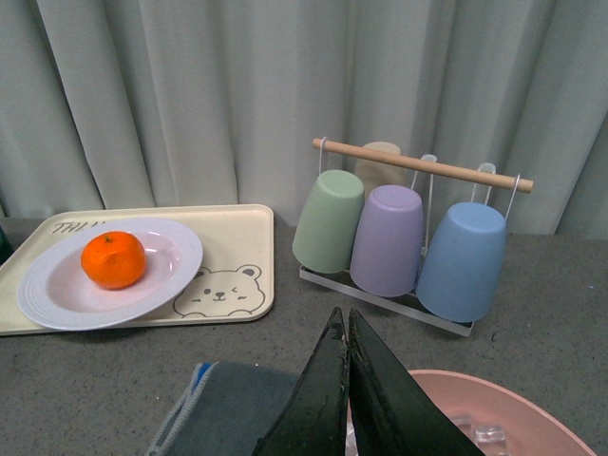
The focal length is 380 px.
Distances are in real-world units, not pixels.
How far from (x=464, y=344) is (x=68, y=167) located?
63.4cm

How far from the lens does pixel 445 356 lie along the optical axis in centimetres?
42.1

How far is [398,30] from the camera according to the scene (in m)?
0.490

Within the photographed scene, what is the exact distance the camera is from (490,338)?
0.443 meters

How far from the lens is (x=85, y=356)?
419 mm

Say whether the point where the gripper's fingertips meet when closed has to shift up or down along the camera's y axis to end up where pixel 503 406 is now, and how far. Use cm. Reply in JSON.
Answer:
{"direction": "down", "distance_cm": 10.3}

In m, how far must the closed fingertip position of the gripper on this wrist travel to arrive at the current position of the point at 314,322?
0.375

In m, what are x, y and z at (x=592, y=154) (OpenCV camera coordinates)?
(0.448, -0.122, 0.583)

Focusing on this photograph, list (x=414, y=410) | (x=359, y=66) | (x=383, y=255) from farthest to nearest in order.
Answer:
1. (x=359, y=66)
2. (x=383, y=255)
3. (x=414, y=410)

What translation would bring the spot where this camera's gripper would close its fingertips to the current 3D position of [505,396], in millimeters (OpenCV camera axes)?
(136, 95, 168)

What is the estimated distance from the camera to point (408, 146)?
562 mm

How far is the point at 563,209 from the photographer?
2.009 ft

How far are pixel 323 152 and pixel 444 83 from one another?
22.1 cm

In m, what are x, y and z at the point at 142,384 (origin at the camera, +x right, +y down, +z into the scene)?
(-0.168, 0.157, 0.390)

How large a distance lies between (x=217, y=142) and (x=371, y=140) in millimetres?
242

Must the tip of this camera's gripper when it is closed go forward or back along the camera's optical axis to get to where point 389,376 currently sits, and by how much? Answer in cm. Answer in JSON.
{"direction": "back", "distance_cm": 2.7}

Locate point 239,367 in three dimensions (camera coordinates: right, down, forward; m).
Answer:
(-0.065, 0.136, 0.382)

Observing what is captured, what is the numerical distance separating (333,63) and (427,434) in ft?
1.728

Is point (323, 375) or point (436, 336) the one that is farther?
point (436, 336)

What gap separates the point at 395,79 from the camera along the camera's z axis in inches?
20.60

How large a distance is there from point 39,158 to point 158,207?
192 mm

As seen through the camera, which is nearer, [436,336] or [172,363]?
[172,363]

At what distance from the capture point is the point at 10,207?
675mm

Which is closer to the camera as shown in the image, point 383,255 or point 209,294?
point 383,255

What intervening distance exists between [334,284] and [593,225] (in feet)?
1.535

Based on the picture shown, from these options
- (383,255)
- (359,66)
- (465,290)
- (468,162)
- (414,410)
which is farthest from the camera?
(468,162)

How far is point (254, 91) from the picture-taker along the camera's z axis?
0.547 m
